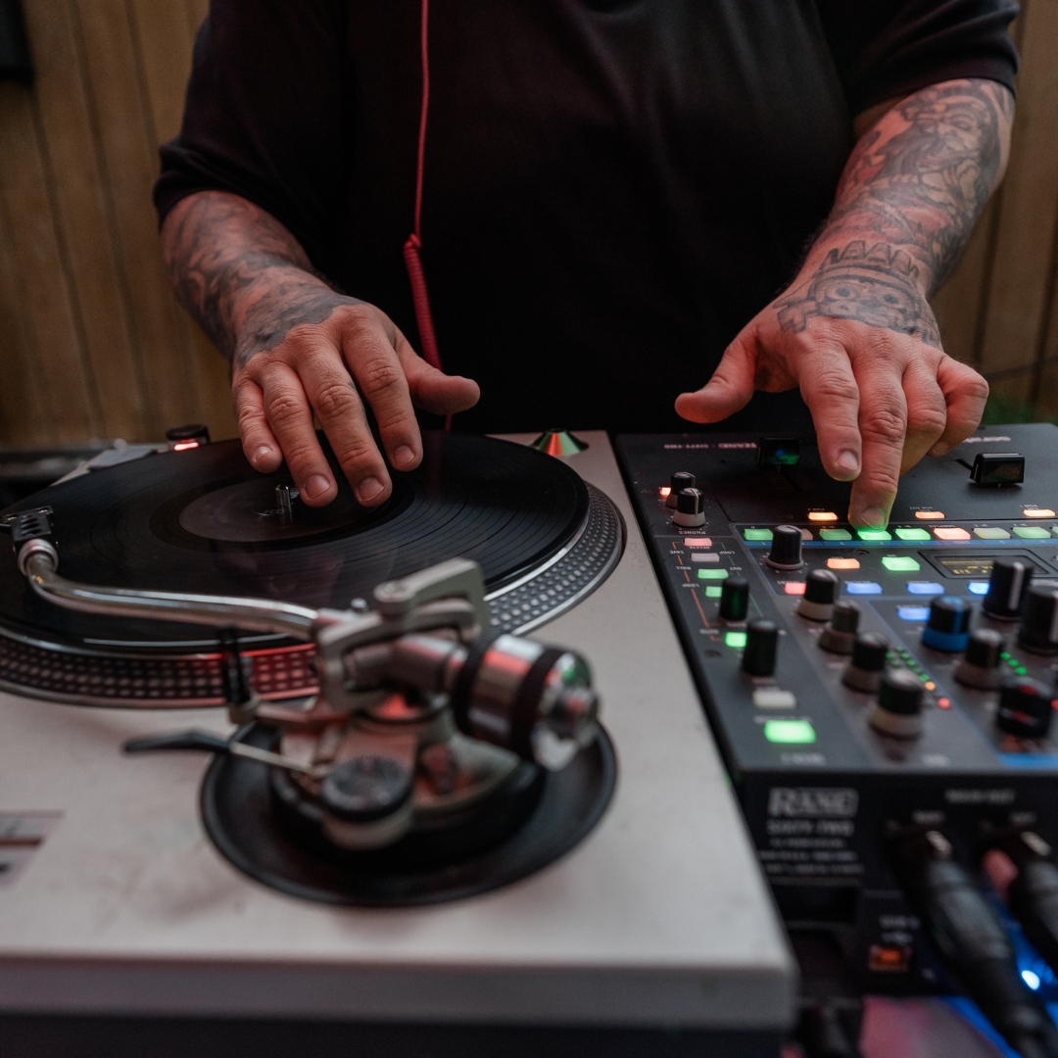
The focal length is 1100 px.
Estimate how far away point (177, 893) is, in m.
0.324
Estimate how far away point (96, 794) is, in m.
0.360
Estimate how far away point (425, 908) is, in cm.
31.8
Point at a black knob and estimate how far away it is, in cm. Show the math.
Position in the image: (366, 789)
Edges: (320, 796), (410, 781)
Apparent size = sqrt((410 - 320)^2 + (796 - 781)^2) = 91 px
True size ≈ 2.6 cm
Distance from the camera = focal length * true size / apparent size = 1100 * 2.6 / 91 = 31.4 cm
